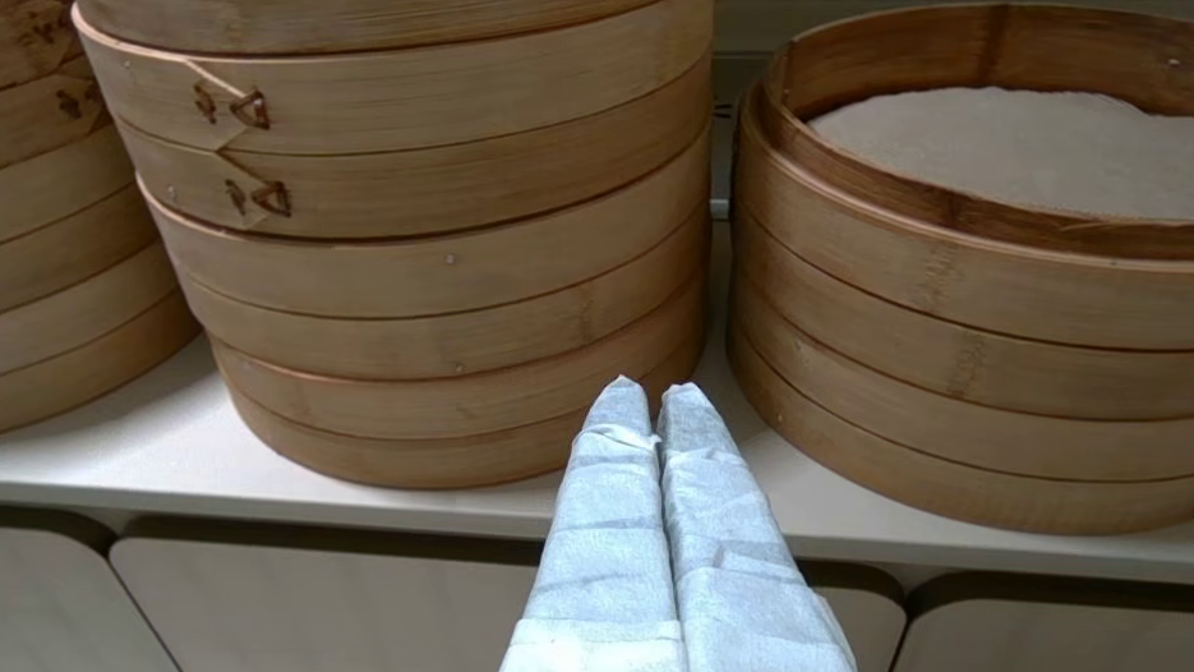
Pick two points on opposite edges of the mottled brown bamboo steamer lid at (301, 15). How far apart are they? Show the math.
True size ≈ 18.4 cm
Edges: (86, 15), (607, 15)
Apparent size = 607 - 86 = 521 px
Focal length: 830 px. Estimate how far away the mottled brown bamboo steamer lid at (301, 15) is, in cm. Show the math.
Distance = focal length * true size / apparent size = 830 * 18.4 / 521 = 29.3 cm
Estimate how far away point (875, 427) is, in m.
0.355
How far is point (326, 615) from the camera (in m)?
0.469
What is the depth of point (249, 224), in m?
0.314
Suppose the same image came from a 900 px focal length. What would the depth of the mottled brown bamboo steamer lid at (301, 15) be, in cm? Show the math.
Distance = focal length * true size / apparent size = 900 * 18.4 / 521 = 31.8 cm
